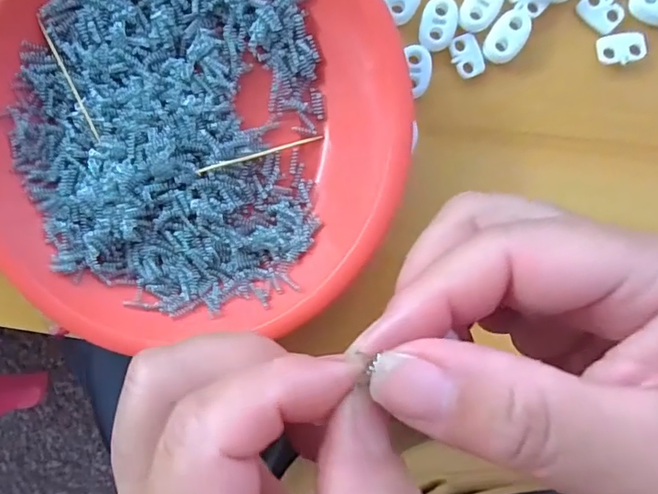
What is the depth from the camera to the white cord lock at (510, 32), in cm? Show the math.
Edges: (525, 8), (491, 63)
Physical size across the line of sight: about 2.8 cm
Size in the image = sqrt((525 - 491)^2 + (63 - 8)^2) = 65 px
Focal length: about 520 px
Depth = focal length * physical size / size in the image = 520 * 2.8 / 65 = 22.4 cm
